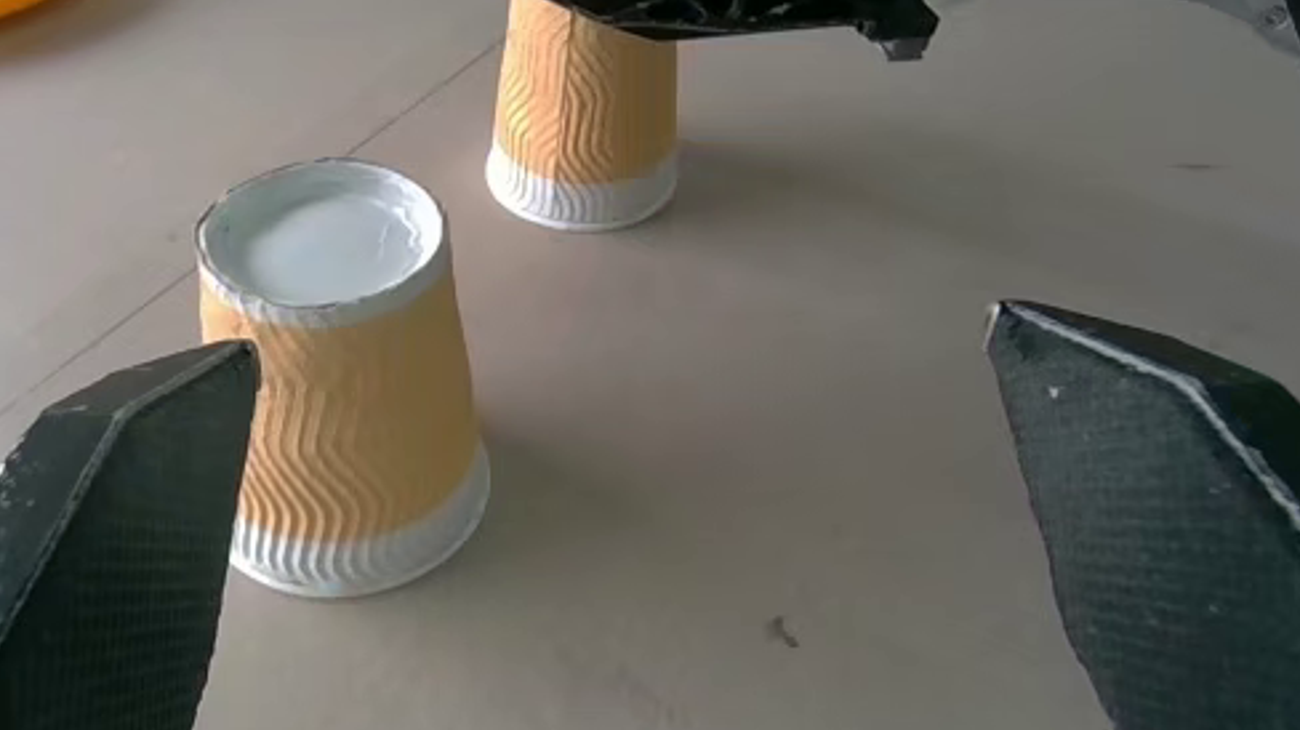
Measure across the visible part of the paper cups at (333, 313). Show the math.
Actual size ~ 10.1 cm
Edges: (313, 161), (371, 591)
Apparent size = sqrt((371 - 313)**2 + (591 - 161)**2) = 434 px
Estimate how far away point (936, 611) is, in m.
0.250
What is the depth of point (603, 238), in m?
0.361
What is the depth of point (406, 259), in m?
0.222
